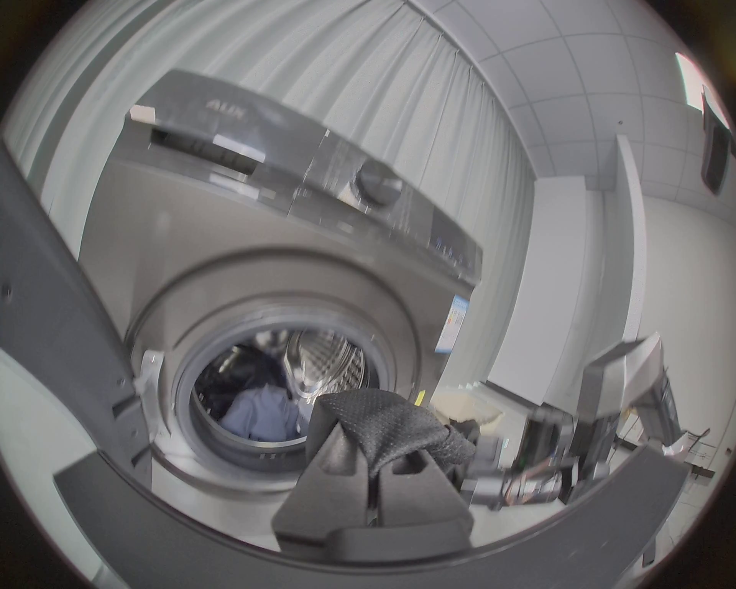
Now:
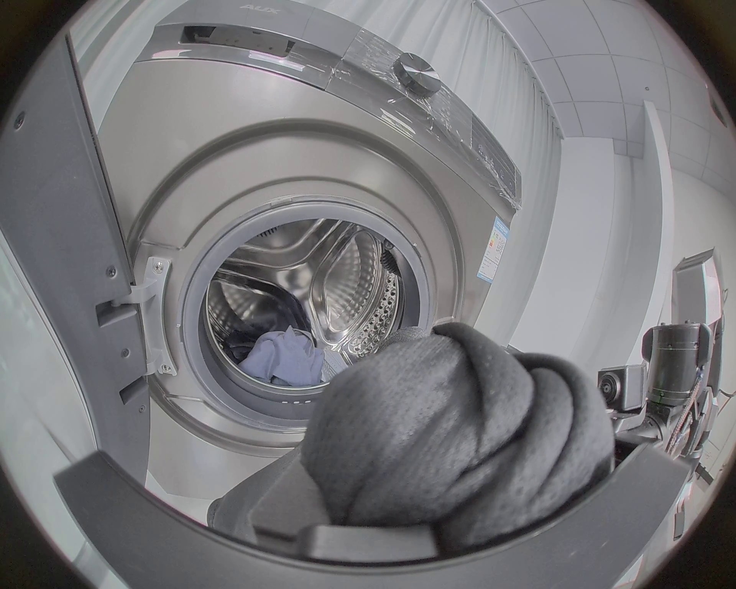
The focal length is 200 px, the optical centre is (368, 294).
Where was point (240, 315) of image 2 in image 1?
[219, 366]
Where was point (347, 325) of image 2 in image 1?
[321, 378]
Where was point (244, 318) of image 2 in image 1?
[222, 369]
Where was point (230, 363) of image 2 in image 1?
[213, 423]
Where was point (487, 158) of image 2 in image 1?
[445, 249]
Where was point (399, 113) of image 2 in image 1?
[357, 229]
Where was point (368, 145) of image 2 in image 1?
[331, 260]
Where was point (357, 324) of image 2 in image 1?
[329, 379]
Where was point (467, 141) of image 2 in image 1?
[425, 239]
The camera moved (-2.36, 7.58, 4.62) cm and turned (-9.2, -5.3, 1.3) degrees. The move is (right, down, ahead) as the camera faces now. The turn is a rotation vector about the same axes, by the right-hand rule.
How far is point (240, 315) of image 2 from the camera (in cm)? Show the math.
In image 1: (219, 366)
Lens distortion: too large to triangulate
Depth by eye ≈ 44.9 cm
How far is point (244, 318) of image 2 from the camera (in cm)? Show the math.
In image 1: (222, 369)
Lens distortion: too large to triangulate
Depth by eye ≈ 45.8 cm
